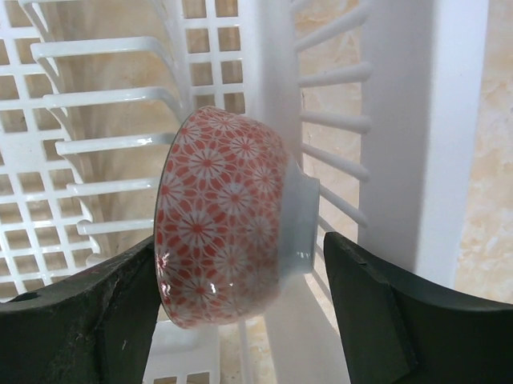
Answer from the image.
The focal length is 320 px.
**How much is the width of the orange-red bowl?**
6.4cm

